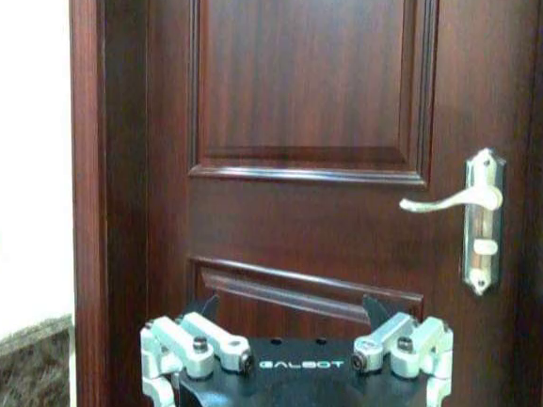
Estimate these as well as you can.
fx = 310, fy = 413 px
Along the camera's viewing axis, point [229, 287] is 61.1cm out.
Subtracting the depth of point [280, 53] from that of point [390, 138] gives -7.3cm.
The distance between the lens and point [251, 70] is 56.9cm.
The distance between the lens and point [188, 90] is 63.2cm.
